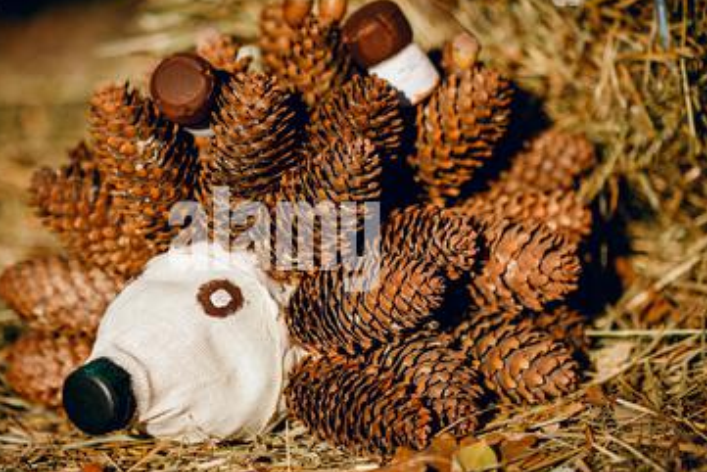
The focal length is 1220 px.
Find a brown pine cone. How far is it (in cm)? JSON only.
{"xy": [365, 302], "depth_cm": 55.9}
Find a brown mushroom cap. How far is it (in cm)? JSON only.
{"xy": [377, 32], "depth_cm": 59.4}
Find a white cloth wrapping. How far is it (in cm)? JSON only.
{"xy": [200, 343], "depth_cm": 55.5}
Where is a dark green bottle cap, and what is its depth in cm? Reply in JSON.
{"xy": [98, 396], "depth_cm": 52.9}
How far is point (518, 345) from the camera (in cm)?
57.2
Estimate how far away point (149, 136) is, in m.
0.57
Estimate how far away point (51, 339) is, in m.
0.64
